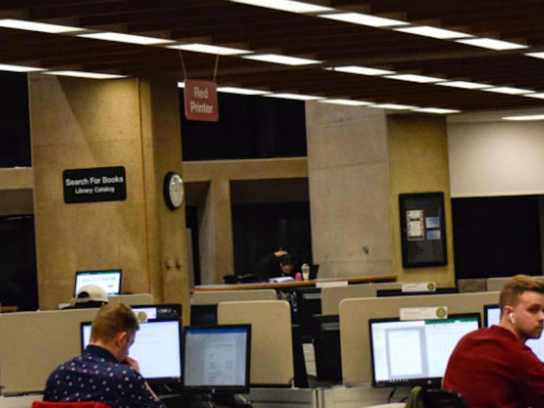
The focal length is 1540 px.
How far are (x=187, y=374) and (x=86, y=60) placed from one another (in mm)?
5682

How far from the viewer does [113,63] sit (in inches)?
512

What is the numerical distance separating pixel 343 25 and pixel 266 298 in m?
2.87

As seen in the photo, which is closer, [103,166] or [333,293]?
[333,293]

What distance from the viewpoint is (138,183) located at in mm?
14187

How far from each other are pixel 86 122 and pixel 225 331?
23.5ft

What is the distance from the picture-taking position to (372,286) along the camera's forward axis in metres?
11.9

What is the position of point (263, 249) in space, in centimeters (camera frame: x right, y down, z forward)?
(-16, 84, 2819)

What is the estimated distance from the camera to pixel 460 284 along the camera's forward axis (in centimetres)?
2441

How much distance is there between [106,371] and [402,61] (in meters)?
8.31

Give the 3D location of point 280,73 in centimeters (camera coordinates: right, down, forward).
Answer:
(8, -120, 1419)

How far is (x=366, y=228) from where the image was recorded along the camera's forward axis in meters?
20.1

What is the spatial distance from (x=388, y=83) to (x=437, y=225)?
4.74 meters

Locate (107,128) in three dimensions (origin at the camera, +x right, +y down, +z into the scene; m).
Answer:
(-1.50, -0.69, 14.17)

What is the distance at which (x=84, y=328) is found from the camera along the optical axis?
7.93m

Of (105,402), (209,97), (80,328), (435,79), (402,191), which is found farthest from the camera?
(402,191)

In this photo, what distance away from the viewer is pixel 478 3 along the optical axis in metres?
10.3

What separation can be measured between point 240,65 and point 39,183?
7.86 feet

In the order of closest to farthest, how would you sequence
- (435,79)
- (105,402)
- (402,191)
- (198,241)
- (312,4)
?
(105,402) → (312,4) → (435,79) → (402,191) → (198,241)

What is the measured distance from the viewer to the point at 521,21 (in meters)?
11.3

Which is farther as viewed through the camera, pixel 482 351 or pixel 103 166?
pixel 103 166

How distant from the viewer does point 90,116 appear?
14.2 metres

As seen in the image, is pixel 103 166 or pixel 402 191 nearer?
pixel 103 166
